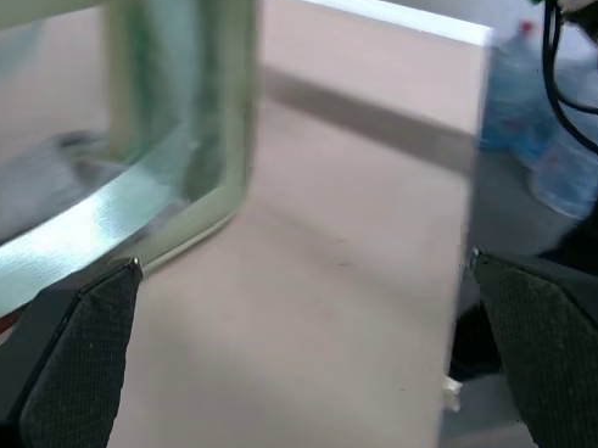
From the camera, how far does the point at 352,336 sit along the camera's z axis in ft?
0.786

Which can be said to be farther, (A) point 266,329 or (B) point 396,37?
(B) point 396,37

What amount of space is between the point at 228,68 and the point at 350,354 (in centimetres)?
15.3

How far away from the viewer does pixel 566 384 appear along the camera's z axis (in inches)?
2.89

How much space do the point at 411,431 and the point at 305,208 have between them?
15.2 centimetres

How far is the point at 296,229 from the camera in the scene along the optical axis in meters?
0.295

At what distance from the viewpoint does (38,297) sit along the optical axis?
7.5cm

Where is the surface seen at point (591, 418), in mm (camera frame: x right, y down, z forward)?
(41, 27, 68)

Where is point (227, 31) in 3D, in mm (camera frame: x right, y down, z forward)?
(-34, -92, 230)

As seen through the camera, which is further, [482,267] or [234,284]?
[234,284]

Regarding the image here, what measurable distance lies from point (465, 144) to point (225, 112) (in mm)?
237

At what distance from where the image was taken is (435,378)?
0.753 feet

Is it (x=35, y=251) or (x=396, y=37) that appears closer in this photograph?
(x=35, y=251)

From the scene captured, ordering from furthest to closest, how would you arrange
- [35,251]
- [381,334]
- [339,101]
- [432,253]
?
[339,101]
[432,253]
[381,334]
[35,251]

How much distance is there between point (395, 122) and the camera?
0.423 metres

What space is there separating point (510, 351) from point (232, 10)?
0.197 m

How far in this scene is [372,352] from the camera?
23.4 centimetres

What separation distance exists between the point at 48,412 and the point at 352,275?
0.730 feet

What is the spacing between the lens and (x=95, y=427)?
2.83 inches

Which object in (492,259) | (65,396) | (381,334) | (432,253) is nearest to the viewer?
(65,396)

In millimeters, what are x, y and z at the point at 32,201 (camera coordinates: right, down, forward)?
(-120, -10, 209)

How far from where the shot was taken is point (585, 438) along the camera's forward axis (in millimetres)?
69
